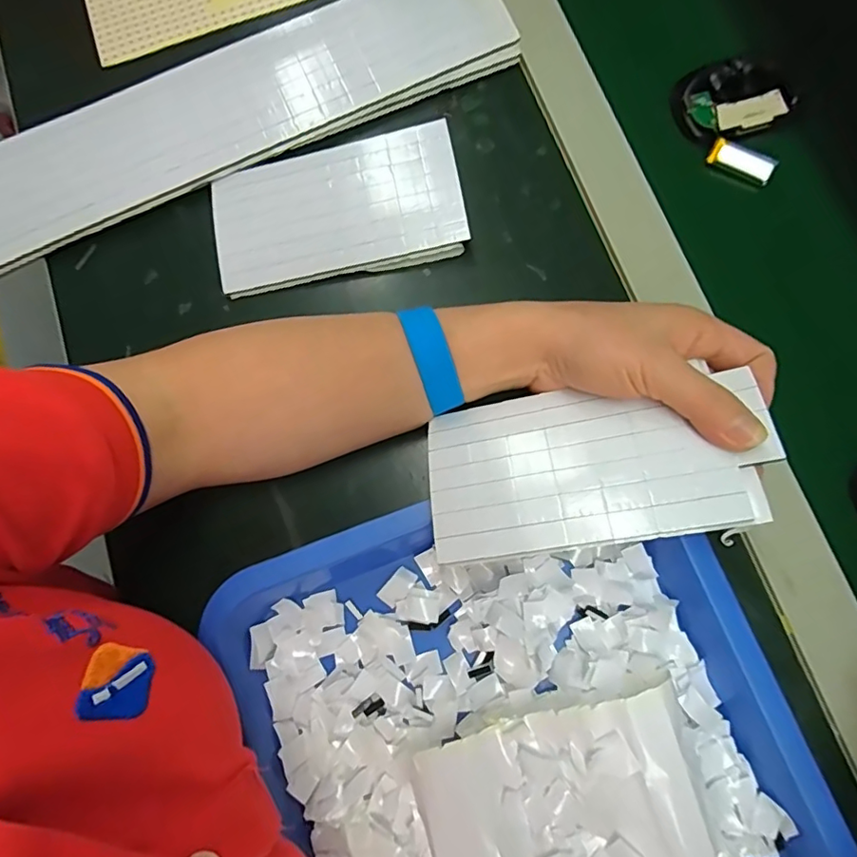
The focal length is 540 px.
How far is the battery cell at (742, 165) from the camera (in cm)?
36.0
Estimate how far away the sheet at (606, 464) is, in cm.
27.2
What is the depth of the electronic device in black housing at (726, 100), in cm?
36.6
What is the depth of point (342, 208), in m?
0.35
